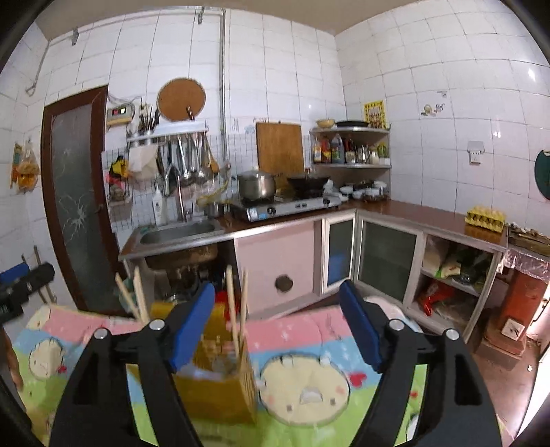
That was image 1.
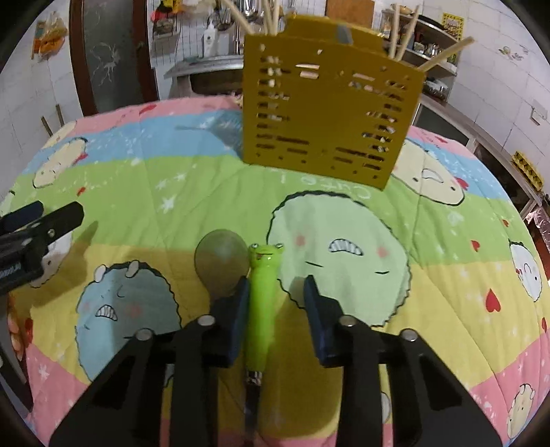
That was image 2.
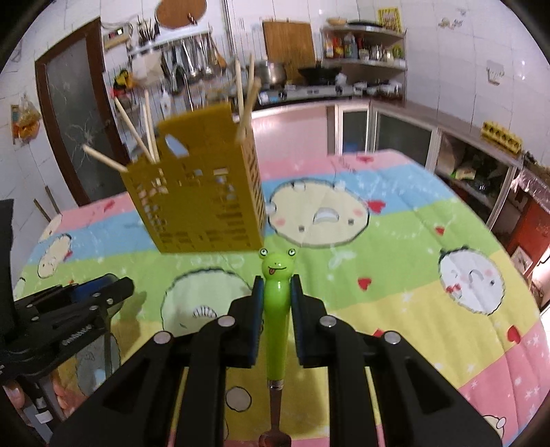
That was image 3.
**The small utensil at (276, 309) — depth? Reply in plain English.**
The range from the camera to the small utensil at (276, 309) is 0.11 metres.

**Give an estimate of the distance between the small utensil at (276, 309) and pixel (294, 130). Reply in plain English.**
A string stretched from the small utensil at (276, 309) to pixel (294, 130) would measure 1.24 metres.

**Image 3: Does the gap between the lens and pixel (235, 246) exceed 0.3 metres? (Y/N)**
N

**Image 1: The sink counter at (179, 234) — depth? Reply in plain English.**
The depth of the sink counter at (179, 234) is 1.10 metres.

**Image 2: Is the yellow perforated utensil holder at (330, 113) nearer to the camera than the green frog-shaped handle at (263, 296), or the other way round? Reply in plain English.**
Of the yellow perforated utensil holder at (330, 113) and the green frog-shaped handle at (263, 296), the one nearer the lens is the green frog-shaped handle.

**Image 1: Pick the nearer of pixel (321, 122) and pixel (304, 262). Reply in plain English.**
In the depth comparison of pixel (321, 122) and pixel (304, 262), the closer one is pixel (304, 262).

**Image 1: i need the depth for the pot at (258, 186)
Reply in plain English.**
The camera is separated from the pot at (258, 186) by 1.27 metres.

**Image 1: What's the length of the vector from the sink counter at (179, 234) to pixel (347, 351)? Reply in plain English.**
Straight-line distance, the sink counter at (179, 234) to pixel (347, 351): 1.05 metres.

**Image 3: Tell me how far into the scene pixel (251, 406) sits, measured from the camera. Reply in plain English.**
Measured from the camera, pixel (251, 406) is 0.12 metres away.

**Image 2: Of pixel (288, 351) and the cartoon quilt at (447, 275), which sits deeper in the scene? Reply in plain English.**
Depth comparison of pixel (288, 351) and the cartoon quilt at (447, 275): the farther is the cartoon quilt at (447, 275).

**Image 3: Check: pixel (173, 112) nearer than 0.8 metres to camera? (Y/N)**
N

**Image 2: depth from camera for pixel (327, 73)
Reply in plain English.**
In camera coordinates, pixel (327, 73) has a depth of 0.13 metres.

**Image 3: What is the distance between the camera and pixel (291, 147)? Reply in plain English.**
The range from the camera to pixel (291, 147) is 1.25 metres.

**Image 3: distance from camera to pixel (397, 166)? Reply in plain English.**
From where the picture was taken, pixel (397, 166) is about 0.34 metres away.

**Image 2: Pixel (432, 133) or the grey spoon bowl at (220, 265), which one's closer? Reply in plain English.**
Between pixel (432, 133) and the grey spoon bowl at (220, 265), the nearer to the camera turns out to be the grey spoon bowl at (220, 265).

